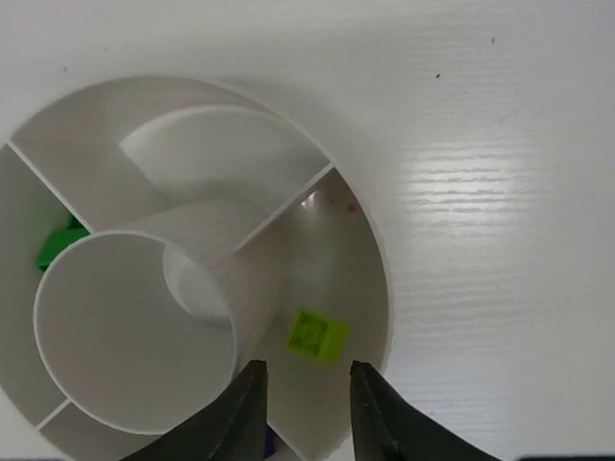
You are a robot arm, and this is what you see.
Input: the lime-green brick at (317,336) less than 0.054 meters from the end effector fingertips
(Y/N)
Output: N
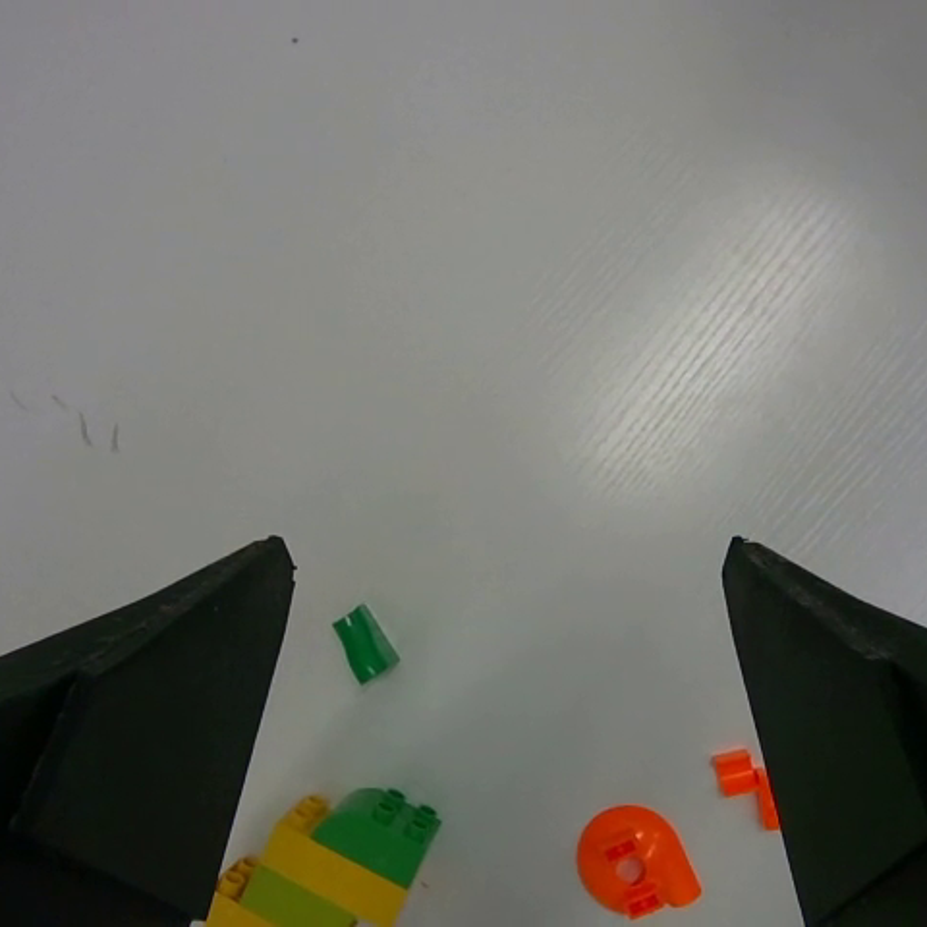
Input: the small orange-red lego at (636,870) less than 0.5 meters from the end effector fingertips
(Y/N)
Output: Y
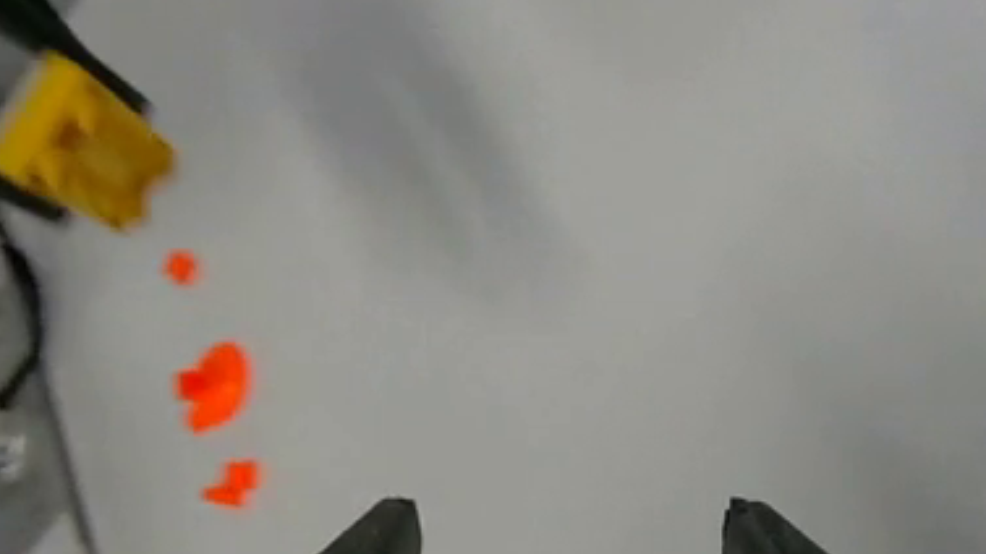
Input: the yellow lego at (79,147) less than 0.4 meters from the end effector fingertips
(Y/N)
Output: Y
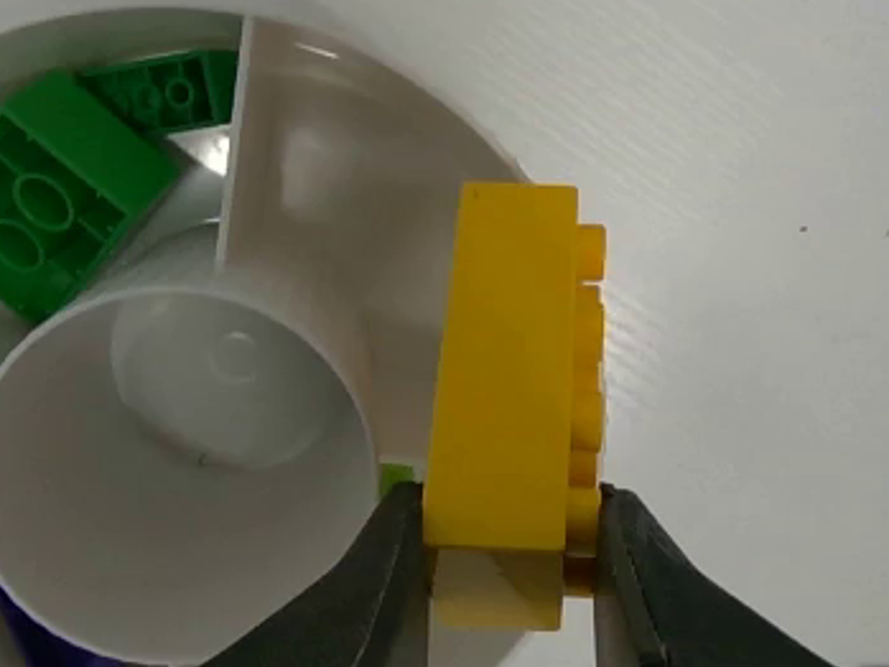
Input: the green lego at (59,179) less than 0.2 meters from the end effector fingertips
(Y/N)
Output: Y
